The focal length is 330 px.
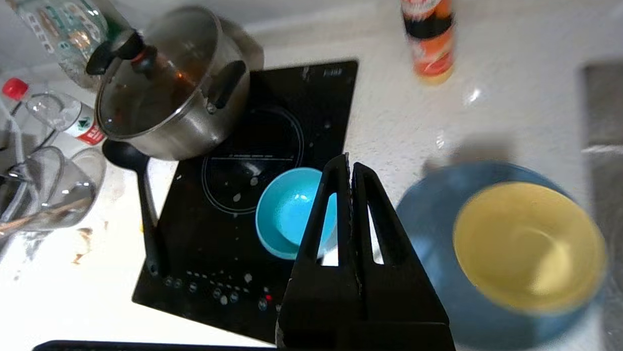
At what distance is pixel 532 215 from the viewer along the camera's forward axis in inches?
13.15

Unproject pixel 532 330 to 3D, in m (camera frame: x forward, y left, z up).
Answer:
(0.302, -0.211, -0.147)

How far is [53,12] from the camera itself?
0.628m

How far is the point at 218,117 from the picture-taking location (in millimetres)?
475

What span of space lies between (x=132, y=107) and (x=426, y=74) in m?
0.452

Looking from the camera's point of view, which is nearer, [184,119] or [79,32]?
[184,119]

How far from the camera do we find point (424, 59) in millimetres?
416

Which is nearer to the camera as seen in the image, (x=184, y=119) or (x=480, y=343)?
(x=480, y=343)

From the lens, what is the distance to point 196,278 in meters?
0.482

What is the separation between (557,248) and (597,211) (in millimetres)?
63

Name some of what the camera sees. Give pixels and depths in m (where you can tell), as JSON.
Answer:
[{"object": "lidded pot", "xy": [168, 92]}, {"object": "cooktop", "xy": [233, 237], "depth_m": 0.482}, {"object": "black ladle", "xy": [143, 208], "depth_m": 0.566}, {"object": "teal bowl", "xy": [287, 213], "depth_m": 0.446}, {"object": "plate", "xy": [430, 228], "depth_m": 0.375}]

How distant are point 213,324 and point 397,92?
1.369ft

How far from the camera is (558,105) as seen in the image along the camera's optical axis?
0.388m

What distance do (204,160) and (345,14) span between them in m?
0.342

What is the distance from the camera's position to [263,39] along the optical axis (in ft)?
2.036

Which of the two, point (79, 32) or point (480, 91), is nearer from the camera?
point (480, 91)

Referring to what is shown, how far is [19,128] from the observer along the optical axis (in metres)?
0.855

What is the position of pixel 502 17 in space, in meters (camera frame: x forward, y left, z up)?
(0.463, -0.274, 0.226)
